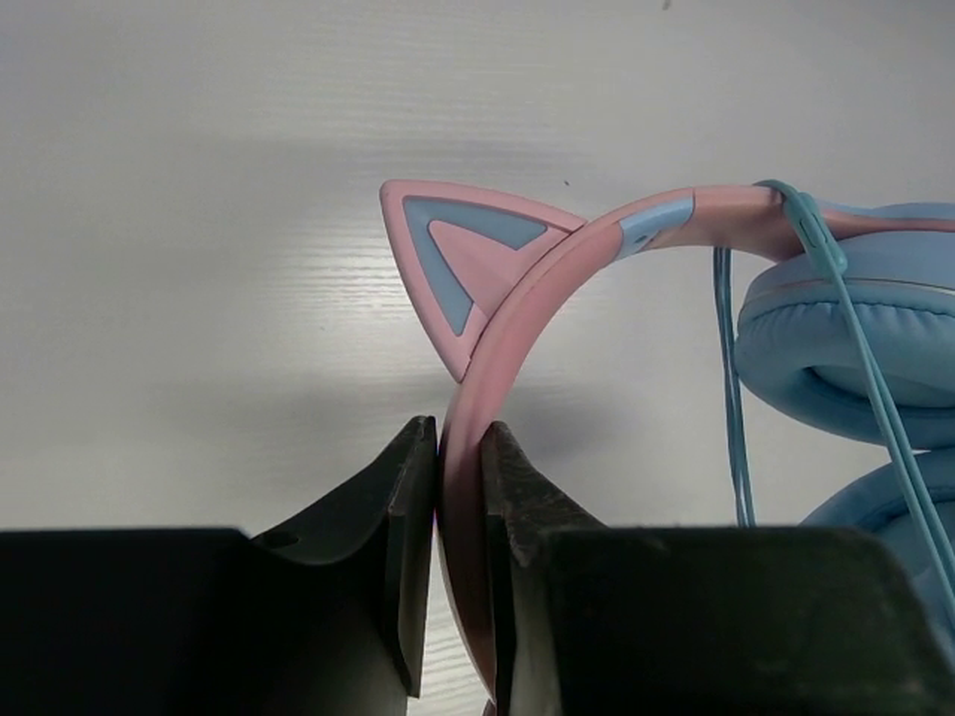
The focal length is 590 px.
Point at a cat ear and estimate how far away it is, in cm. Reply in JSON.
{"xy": [466, 242], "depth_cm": 13.3}
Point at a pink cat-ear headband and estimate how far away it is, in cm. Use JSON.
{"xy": [493, 261], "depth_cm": 13.3}
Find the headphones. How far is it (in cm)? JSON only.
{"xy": [843, 343], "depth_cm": 13.7}
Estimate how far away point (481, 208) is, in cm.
13.5
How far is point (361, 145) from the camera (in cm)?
27.7
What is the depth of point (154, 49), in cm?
25.2
